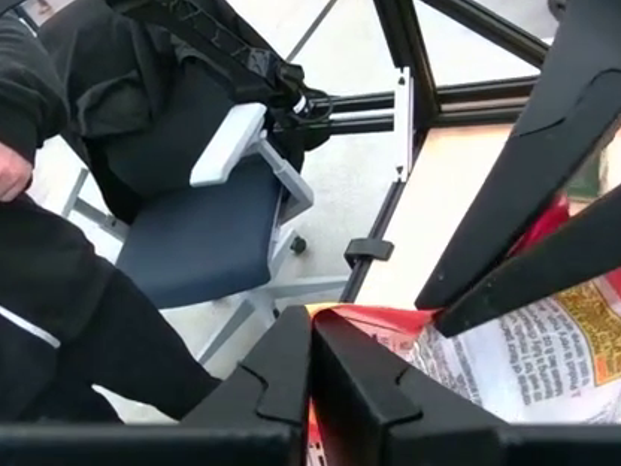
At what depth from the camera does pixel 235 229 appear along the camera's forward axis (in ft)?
4.123

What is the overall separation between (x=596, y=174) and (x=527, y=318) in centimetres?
48.9

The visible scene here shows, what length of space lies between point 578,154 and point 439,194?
566mm

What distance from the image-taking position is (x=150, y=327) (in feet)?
3.009

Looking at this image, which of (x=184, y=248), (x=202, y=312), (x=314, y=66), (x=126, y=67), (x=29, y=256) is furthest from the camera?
(x=314, y=66)

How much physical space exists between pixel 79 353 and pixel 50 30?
909 millimetres

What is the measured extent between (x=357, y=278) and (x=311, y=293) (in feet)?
3.368

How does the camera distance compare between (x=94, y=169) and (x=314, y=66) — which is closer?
(x=94, y=169)

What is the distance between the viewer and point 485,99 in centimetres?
71.2

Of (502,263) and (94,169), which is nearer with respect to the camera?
(502,263)

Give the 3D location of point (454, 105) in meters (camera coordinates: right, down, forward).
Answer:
(0.207, -0.186, 0.732)

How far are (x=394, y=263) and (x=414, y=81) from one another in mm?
260

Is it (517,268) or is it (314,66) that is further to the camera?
(314,66)

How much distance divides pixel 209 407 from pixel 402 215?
23.75 inches

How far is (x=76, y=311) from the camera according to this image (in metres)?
0.776

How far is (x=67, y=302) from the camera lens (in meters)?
0.762

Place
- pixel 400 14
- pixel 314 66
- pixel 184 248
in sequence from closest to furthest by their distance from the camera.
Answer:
pixel 400 14, pixel 184 248, pixel 314 66

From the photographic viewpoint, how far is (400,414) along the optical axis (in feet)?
0.199

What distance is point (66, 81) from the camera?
1.192 meters

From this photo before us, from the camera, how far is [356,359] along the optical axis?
0.078 meters

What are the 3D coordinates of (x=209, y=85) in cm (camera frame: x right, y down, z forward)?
(-25.5, -36.9, 119.8)

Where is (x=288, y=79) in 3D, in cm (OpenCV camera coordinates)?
(-4.0, -26.4, 83.7)

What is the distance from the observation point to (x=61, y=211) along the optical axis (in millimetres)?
1214
